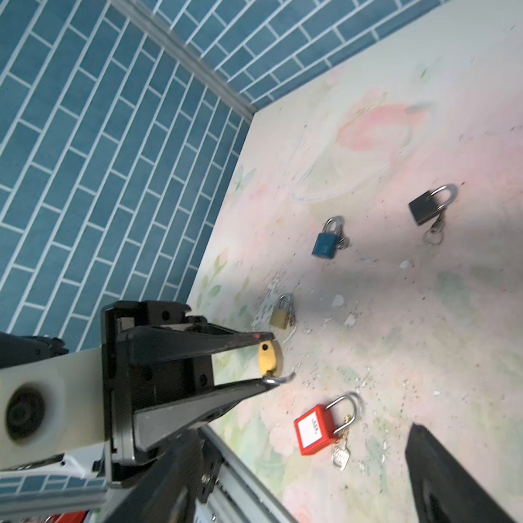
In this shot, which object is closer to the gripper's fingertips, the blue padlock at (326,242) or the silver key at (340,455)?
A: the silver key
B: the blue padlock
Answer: A
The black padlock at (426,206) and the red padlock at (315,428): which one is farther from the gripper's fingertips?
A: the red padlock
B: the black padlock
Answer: B
